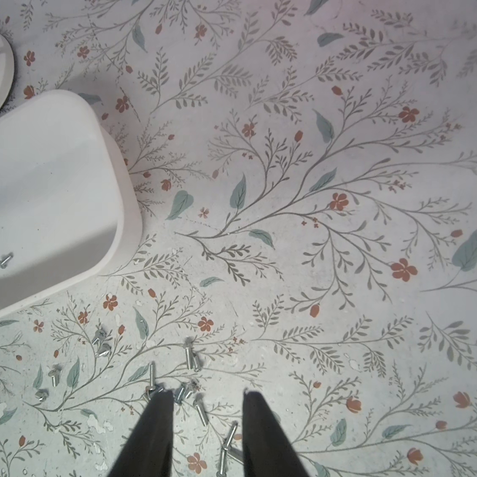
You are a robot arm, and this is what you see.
viewer distance to the screw near (222, 461) ... 10.5 inches
the screw near (222, 461) lateral offset from the fingertips ... right: 0.6 inches
the screw near (222, 461) vert. offset from the gripper axis, wrist cam ... down: 7.8 inches
